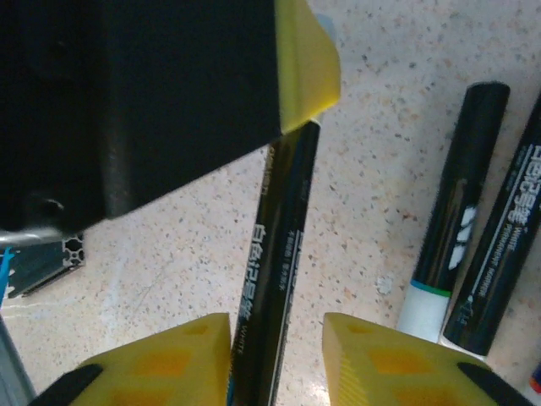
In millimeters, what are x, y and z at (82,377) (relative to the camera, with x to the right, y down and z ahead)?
(-34, 31, 59)

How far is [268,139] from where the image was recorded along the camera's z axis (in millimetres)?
67

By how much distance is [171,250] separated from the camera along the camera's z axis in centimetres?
24.4

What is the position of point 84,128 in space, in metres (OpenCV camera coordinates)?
(-0.032, -0.013, 0.056)

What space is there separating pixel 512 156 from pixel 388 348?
102 mm

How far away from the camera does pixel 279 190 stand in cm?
8.9

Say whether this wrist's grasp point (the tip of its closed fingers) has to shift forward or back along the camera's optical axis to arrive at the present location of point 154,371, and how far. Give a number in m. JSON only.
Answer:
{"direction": "back", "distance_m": 0.023}

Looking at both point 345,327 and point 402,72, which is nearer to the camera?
point 345,327

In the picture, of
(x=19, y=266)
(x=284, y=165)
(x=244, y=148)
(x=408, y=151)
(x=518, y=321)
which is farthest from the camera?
(x=19, y=266)

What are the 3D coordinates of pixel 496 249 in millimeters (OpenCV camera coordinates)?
(78, 15, 114)

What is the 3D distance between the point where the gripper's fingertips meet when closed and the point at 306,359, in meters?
0.089

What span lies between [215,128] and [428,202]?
0.374ft

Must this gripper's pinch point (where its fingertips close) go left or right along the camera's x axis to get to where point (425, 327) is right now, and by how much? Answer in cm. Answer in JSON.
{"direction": "right", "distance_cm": 5.7}

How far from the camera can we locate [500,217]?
0.115 meters

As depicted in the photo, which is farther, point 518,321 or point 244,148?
point 518,321

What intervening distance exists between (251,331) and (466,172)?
0.322ft

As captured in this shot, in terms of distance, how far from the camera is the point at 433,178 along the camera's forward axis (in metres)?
0.143

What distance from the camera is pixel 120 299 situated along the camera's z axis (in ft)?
0.913

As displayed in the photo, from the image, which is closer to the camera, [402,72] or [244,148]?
[244,148]

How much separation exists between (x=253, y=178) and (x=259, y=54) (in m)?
0.141

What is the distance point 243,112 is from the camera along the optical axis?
0.063 metres

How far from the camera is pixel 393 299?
0.482ft

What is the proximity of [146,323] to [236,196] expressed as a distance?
0.128 meters

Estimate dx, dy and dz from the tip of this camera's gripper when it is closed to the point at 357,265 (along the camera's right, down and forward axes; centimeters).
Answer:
(4.0, -0.7, 6.5)

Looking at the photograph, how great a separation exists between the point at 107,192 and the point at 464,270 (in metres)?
0.131

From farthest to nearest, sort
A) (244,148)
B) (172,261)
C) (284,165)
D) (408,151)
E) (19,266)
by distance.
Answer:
1. (19,266)
2. (172,261)
3. (408,151)
4. (284,165)
5. (244,148)

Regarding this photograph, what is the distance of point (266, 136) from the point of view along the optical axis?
6.6 centimetres
